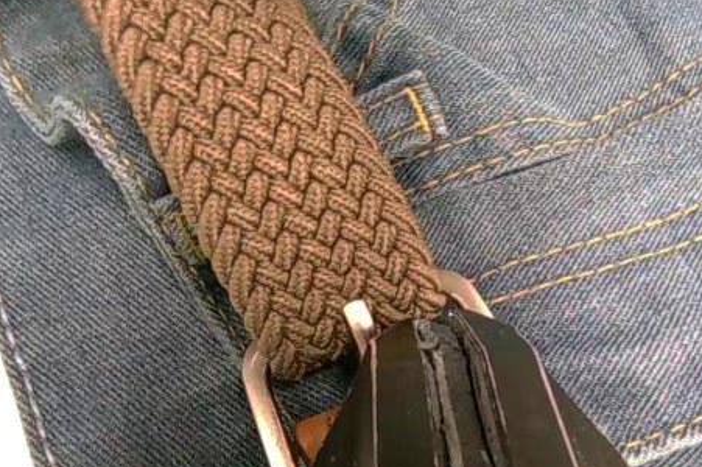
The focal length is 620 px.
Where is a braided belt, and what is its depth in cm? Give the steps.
Location: (248, 115)
Edges: (164, 167), (341, 77)
Span in pixels = sqrt((341 - 164)**2 + (167 - 77)**2) = 199 px
Real span ~ 3.0 cm
Depth = focal length * real span / span in pixels = 620 * 3.0 / 199 = 9.3 cm
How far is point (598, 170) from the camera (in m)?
0.114
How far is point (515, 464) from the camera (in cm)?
6.0
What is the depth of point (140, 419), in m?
0.097
